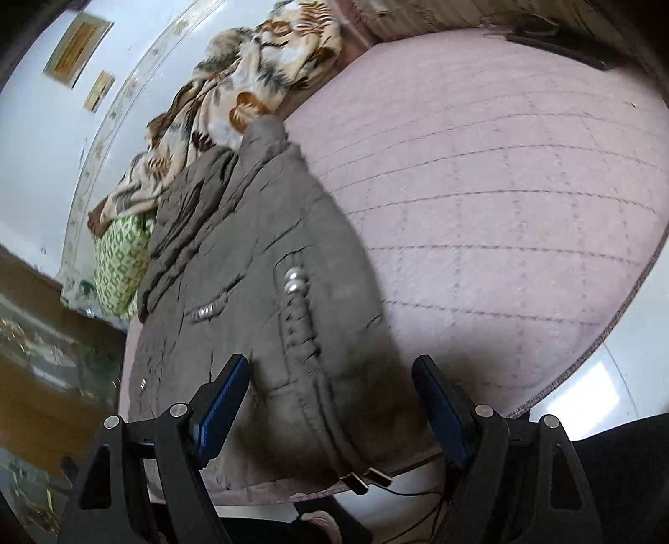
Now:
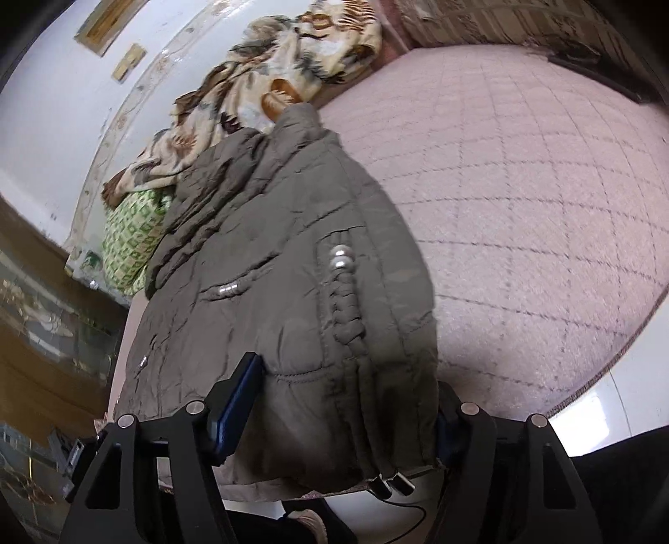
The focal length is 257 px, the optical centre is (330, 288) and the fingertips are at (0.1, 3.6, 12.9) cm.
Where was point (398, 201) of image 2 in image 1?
[351, 210]
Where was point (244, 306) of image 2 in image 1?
[221, 327]
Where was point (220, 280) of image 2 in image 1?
[200, 302]
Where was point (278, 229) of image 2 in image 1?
[244, 251]
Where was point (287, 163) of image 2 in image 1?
[253, 180]
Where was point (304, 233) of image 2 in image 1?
[264, 254]
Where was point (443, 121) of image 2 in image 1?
[397, 120]
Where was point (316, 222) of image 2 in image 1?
[274, 243]
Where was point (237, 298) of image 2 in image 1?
[215, 319]
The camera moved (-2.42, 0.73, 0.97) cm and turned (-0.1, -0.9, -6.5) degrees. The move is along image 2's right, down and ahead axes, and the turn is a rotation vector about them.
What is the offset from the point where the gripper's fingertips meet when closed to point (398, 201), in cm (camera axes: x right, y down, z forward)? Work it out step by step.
Match in image 1: (351, 210)
Lens distortion: too large to triangulate
Depth by eye ≈ 18.1 cm
Right of the camera ≈ 5.1 cm
Down from the camera ≈ -6.5 cm
From the fingertips = (right, down, depth) − fingertips = (5.1, -6.5, 18.1) − (0.1, 3.6, 12.9) = (5.0, -10.1, 5.2) cm
Between the fingers? no
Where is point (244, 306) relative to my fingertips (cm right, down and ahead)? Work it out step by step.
Match in image 1: (221, 327)
Lens distortion: too large to triangulate
Depth by eye ≈ 17.8 cm
Right of the camera ≈ -6.2 cm
Down from the camera ≈ 1.3 cm
From the fingertips = (right, down, depth) − fingertips = (-6.2, 1.3, 17.8) − (0.1, 3.6, 12.9) = (-6.3, -2.3, 4.9) cm
Between the fingers? no
